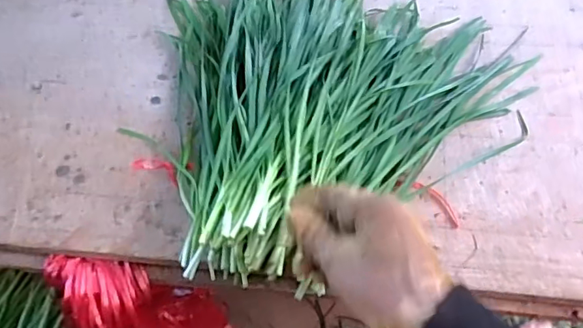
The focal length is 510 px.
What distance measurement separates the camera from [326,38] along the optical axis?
1.774 ft

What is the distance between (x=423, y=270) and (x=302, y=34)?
0.34m

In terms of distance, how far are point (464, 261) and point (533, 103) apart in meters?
0.20

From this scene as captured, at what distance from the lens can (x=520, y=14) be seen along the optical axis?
0.61 m

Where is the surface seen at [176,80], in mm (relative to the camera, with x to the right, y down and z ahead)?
(-128, -94, 590)

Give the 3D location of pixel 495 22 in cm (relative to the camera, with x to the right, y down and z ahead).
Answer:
(24.9, -17.3, 60.6)

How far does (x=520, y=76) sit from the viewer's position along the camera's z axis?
545 mm

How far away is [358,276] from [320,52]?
296 millimetres

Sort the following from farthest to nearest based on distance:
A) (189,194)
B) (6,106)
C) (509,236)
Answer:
1. (6,106)
2. (189,194)
3. (509,236)

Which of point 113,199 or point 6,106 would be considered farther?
point 6,106

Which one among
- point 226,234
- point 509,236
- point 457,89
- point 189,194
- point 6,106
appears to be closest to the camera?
point 226,234

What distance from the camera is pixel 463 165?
0.48 m

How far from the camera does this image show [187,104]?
55.8 cm

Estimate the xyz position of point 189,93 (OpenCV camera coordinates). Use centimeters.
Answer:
(-10.9, -7.6, 56.2)

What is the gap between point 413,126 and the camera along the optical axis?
49.8 cm

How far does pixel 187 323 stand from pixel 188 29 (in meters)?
0.34

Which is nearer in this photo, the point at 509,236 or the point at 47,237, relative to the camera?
the point at 509,236

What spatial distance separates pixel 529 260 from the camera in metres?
0.42

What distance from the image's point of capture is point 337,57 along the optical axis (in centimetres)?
51.9

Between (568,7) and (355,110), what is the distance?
13.37 inches

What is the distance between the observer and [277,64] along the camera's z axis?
512 millimetres

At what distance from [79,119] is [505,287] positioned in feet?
1.49
